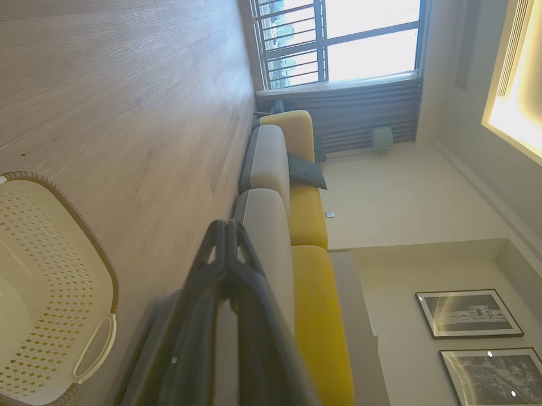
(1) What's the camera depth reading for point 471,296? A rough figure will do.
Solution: 2.8m
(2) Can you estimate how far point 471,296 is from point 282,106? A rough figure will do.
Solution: 2.9m
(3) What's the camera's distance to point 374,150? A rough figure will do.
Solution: 4.5m
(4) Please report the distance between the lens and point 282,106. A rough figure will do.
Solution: 3.7m
